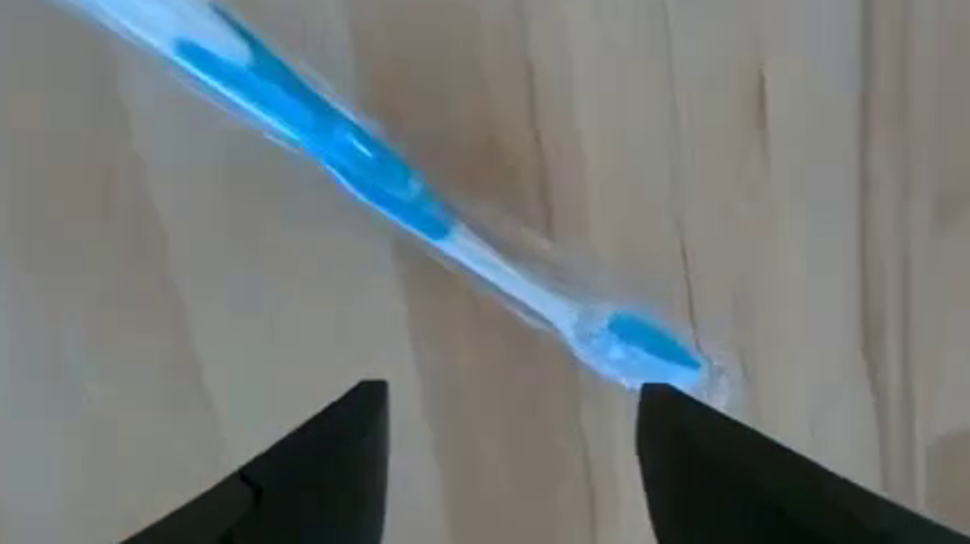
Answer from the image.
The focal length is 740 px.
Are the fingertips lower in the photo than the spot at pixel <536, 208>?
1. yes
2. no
1. yes

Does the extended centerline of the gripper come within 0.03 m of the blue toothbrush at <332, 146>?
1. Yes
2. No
2. No

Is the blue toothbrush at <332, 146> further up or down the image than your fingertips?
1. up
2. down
1. up

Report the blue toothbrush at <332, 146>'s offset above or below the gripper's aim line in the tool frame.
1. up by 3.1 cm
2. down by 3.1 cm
1. up by 3.1 cm

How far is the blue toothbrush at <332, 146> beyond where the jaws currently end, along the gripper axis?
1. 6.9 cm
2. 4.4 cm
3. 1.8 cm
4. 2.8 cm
2. 4.4 cm

